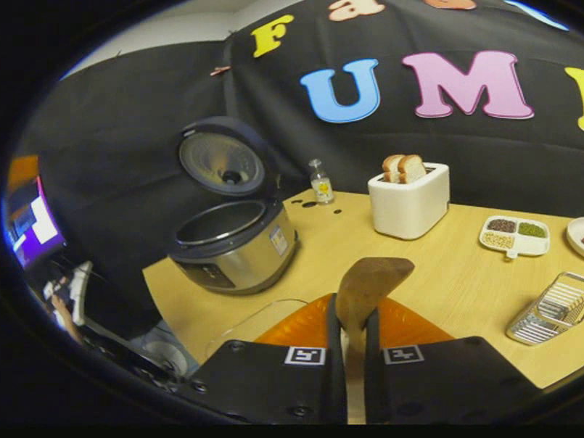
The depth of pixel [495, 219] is 39.7 cm.
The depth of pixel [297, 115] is 90.0 cm.
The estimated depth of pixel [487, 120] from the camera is 41.4 cm.
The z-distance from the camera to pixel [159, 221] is 126.8 cm.
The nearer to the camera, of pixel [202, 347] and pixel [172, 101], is pixel [202, 347].
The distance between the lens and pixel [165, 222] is 129.5 cm.
